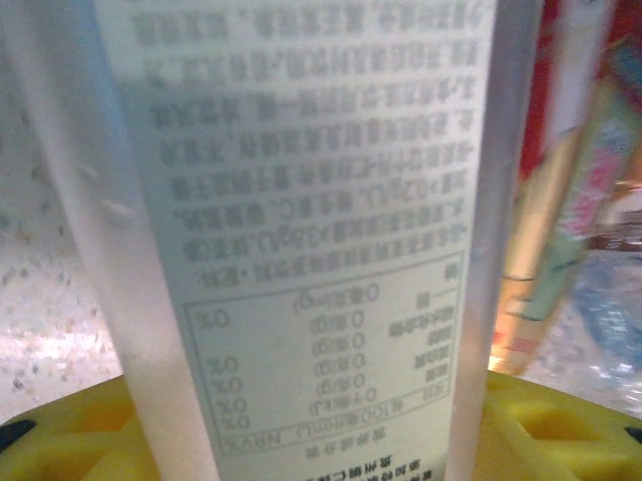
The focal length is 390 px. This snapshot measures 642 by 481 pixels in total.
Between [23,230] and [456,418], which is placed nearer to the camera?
[456,418]

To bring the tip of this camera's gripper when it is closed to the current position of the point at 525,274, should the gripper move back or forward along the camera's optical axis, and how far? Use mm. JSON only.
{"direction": "forward", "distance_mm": 24}

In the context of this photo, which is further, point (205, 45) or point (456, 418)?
point (456, 418)

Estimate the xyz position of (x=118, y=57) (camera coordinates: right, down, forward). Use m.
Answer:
(-0.020, -0.018, 0.038)

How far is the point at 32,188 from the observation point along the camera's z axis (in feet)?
0.36

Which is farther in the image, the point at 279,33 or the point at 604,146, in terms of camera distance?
the point at 604,146

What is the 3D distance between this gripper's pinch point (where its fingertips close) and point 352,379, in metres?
0.04

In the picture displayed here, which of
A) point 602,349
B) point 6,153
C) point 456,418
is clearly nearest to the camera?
point 456,418

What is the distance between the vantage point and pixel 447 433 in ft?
0.20

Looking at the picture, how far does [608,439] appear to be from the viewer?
5.9 centimetres

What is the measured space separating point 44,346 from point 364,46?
132 mm

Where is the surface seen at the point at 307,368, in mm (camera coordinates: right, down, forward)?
(-2, 17, 51)

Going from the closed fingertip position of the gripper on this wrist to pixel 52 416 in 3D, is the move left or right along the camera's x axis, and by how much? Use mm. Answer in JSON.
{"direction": "left", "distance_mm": 46}

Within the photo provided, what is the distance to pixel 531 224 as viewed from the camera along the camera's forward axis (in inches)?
4.51

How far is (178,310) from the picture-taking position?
0.05 m

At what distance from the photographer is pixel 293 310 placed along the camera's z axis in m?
0.05

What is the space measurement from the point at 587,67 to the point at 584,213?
0.04 metres

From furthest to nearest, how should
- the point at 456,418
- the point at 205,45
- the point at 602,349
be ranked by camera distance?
1. the point at 602,349
2. the point at 456,418
3. the point at 205,45

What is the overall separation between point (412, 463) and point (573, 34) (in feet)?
0.38

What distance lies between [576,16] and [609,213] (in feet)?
0.30

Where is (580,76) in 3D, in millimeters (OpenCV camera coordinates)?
(72, -45, 107)

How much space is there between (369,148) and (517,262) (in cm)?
9.0

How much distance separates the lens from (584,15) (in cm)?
10.5

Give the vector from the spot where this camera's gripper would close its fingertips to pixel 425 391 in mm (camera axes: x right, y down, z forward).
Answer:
(14, -12, -36)

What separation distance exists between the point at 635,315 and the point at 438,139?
0.746 ft

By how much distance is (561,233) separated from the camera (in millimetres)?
117

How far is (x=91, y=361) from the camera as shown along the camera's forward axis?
0.13 metres
